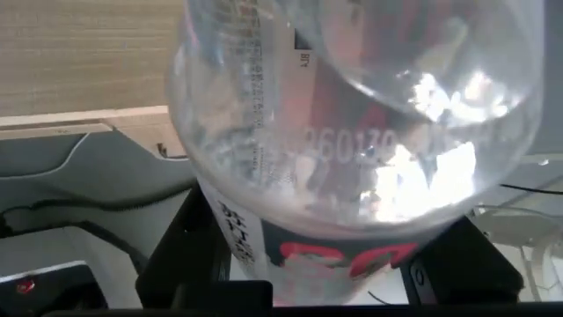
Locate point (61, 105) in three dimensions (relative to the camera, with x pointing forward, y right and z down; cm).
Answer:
(27.4, -21.1, -5.1)

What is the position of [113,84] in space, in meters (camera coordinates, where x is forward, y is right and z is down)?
(0.289, -0.170, -0.075)

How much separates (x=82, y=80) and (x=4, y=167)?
0.867 m

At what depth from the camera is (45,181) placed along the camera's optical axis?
2.905 feet

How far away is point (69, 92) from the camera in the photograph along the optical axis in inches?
10.89

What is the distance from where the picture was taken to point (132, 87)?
0.965ft

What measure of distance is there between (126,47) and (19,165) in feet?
2.855

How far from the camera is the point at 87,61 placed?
0.284m

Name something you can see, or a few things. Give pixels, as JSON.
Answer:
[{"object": "clear water bottle", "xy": [353, 132]}]

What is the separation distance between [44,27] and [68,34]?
2.1 cm

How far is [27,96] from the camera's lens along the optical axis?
0.872ft

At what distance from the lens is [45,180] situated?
88.6 centimetres

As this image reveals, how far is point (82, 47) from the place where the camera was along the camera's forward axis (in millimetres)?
284

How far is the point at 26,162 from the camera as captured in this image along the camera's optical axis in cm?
87.5

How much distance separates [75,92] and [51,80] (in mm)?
22
